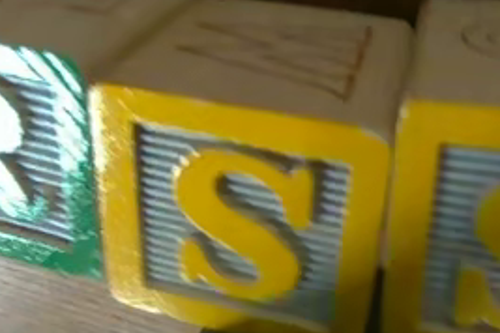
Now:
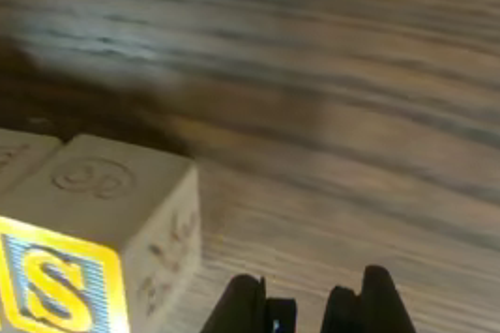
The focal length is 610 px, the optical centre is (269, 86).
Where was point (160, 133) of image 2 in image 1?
out of view
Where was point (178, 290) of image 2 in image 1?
out of view
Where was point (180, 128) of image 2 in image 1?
out of view
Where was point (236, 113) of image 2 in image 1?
out of view
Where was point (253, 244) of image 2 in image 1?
out of view
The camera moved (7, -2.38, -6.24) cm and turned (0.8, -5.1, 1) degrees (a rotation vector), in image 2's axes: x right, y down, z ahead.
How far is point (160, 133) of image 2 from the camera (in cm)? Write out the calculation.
In image 1: out of view, so can't triangulate
Depth ≈ 13.0 cm
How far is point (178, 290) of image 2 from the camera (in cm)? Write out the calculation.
In image 1: out of view, so can't triangulate
Depth ≈ 13.2 cm
